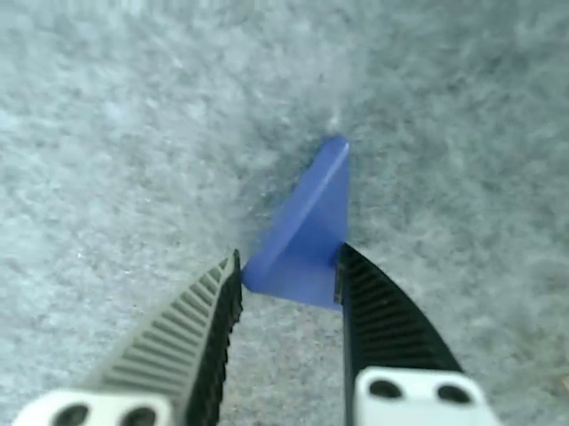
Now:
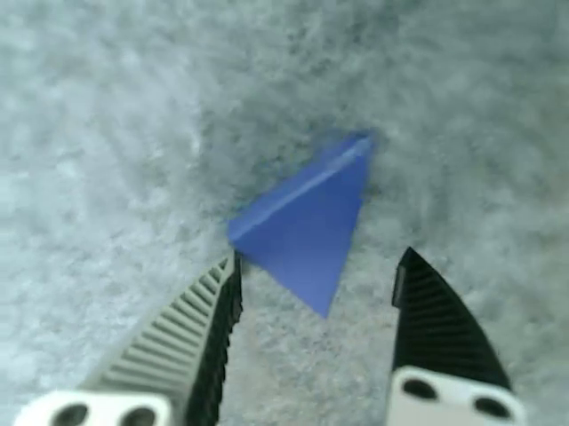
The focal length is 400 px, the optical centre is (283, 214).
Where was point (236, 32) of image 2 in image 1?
[398, 34]
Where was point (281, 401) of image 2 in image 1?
[272, 394]
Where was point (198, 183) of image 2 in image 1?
[301, 161]
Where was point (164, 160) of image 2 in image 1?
[281, 131]
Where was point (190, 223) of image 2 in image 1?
[275, 197]
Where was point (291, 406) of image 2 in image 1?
[279, 400]
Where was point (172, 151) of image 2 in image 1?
[293, 125]
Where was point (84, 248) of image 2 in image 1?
[164, 195]
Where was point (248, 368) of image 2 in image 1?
[258, 354]
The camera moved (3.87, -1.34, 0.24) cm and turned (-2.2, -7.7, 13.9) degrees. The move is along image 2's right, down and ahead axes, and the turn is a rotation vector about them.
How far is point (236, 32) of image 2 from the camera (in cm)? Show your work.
Same point in image 1: (398, 34)
Lens distortion: small
Without the rotation = (398, 34) rotated by (2.2, 7.7, -13.9) degrees = (409, -23)
Disparity in x = 409 − 236 = 173 px
Pixels from centre = 409 − 283 = 126 px
Depth = (focal length × move right − pixels from centre × move ahead) ÷ disparity = (400 × 3.87 − 126 × 0.24) ÷ 173 = (1548 − 30.24) ÷ 173 = 1517.76 ÷ 173 = 8.8 cm
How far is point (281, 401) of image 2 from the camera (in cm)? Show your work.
Same point in image 1: (272, 394)
Lens distortion: small
Without the rotation = (272, 394) rotated by (2.2, 7.7, -13.9) degrees = (367, 369)
Disparity in x = 367 − 281 = 86 px
Pixels from centre = 367 − 283 = 84 px
Depth = (focal length × move right − pixels from centre × move ahead) ÷ disparity = (400 × 3.87 − 84 × 0.24) ÷ 86 = (1548 − 20.16) ÷ 86 = 1527.84 ÷ 86 = 17.8 cm
